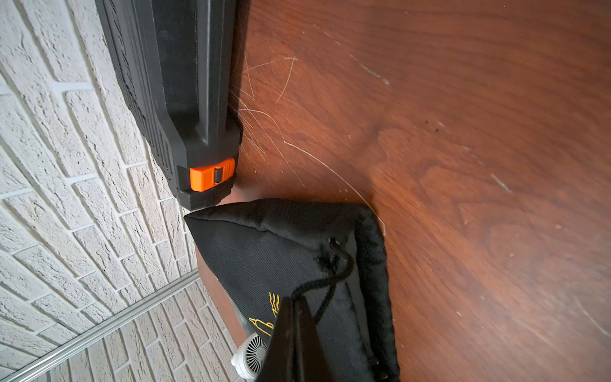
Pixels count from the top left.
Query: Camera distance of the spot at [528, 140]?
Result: 8.6 cm.
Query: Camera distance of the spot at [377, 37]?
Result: 11.5 cm.
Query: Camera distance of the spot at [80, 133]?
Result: 38.1 cm.
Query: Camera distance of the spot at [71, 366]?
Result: 68.7 cm.
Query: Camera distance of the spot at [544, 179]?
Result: 8.7 cm.
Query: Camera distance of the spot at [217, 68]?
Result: 16.7 cm.
